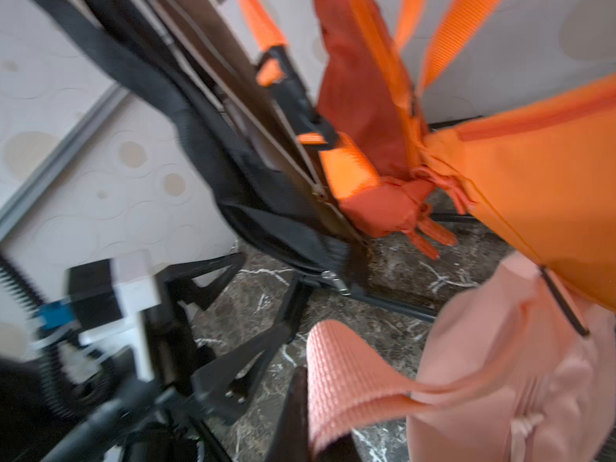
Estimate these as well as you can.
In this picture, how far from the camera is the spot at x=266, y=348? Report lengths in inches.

Around 8.8 in.

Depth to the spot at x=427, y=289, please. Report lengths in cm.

Approximately 41.2 cm.

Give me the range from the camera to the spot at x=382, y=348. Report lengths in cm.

Estimated at 40.7 cm.

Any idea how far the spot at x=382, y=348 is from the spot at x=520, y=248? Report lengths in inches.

Somewhere around 10.6 in.

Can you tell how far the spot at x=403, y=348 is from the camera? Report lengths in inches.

Approximately 15.4 in.

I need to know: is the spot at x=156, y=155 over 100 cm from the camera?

no

